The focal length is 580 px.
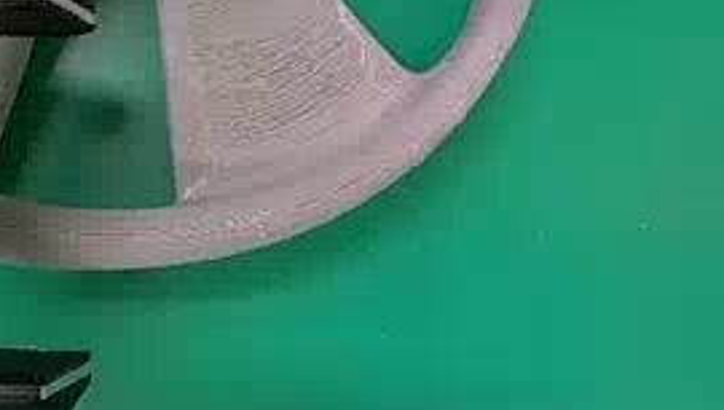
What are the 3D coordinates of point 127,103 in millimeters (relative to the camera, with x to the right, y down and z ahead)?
(-81, -35, 197)

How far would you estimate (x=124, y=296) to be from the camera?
0.617ft

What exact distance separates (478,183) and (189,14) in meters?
0.128

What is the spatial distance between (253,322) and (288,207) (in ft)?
0.158

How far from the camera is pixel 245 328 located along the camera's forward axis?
20.1 centimetres

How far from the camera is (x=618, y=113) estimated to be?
27.0 centimetres

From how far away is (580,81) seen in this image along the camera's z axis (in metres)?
0.262

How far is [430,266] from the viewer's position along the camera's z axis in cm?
22.8

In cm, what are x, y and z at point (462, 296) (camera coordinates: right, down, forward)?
(4.0, 3.6, 23.3)

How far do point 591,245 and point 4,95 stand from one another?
9.20 inches

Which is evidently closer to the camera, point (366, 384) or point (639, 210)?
point (366, 384)

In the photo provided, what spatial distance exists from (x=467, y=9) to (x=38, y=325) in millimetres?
197

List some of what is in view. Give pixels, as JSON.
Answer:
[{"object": "wheel", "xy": [264, 108]}]

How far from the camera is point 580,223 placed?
257 millimetres

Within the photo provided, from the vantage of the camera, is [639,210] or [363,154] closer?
[363,154]

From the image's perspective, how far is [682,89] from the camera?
0.942ft

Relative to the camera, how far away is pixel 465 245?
0.235m

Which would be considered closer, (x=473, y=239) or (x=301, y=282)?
(x=301, y=282)
